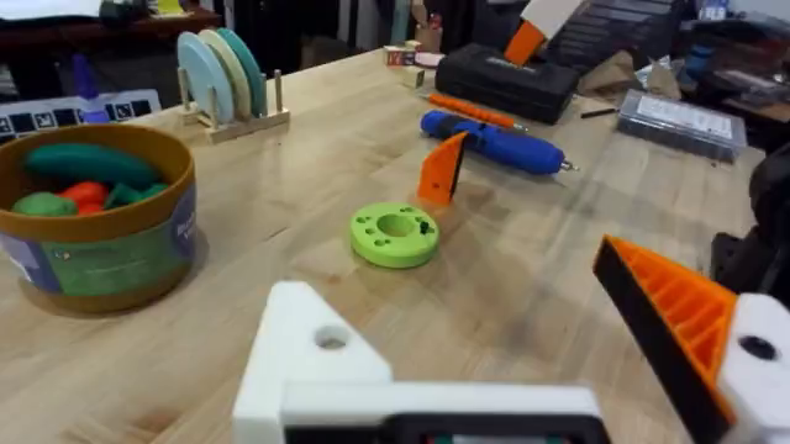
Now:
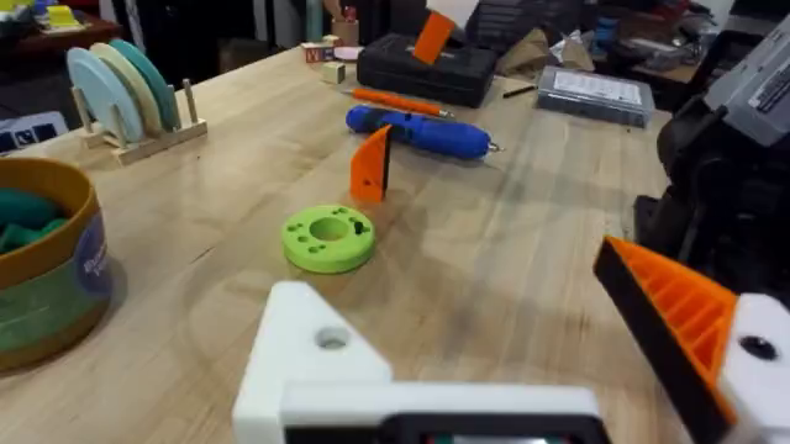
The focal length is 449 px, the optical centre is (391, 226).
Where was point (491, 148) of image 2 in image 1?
[564, 166]
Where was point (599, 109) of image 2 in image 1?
[684, 139]
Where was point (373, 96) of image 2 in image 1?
[449, 103]
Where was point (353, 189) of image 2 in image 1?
[422, 190]
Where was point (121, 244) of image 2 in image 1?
[204, 215]
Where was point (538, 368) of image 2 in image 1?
[592, 391]
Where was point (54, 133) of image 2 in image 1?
[149, 110]
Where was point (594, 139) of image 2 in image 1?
[675, 170]
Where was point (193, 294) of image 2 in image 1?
[264, 268]
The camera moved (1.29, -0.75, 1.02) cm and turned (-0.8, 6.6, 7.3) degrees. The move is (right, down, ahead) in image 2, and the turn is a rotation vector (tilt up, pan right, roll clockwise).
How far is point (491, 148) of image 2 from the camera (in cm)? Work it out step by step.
In image 1: (564, 166)
Lens distortion: small
With the camera's turn undone = (564, 166) rotated by (0.8, -6.6, -7.3) degrees = (498, 144)
Parallax in x = 498 − 491 = 7 px, too small to triangulate
Depth ≈ 65.4 cm
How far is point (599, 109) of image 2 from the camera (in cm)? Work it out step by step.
In image 1: (684, 139)
Lens distortion: small
With the camera's turn undone = (684, 139) rotated by (0.8, -6.6, -7.3) degrees = (603, 107)
Parallax in x = 603 − 599 = 4 px, too small to triangulate
Depth ≈ 77.6 cm
